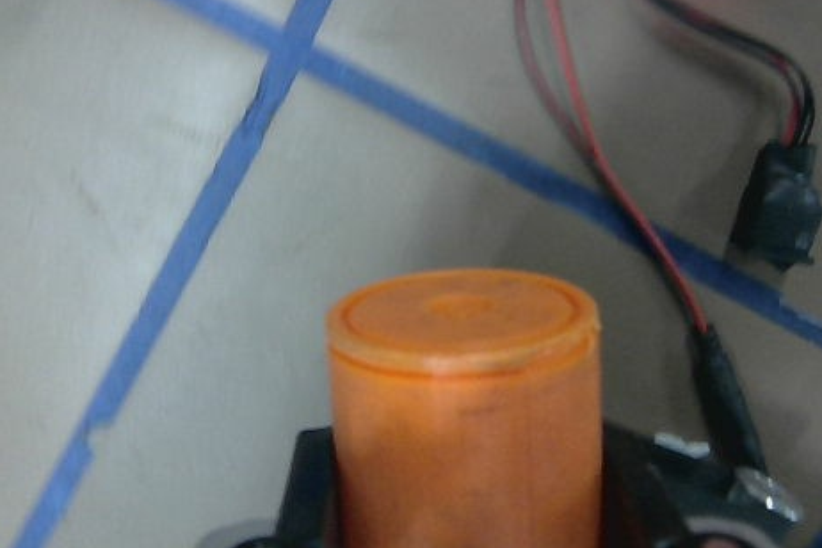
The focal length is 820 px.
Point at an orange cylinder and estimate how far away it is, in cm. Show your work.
Pixel: (463, 369)
Edges: (335, 437), (600, 437)
Apparent size = 600 - 335 = 265 px
True size ~ 4.4 cm
Distance from the camera = focal length * true size / apparent size = 820 * 4.4 / 265 = 13.6 cm
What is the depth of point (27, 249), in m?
0.284
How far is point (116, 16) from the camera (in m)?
0.267
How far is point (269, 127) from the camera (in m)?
0.270
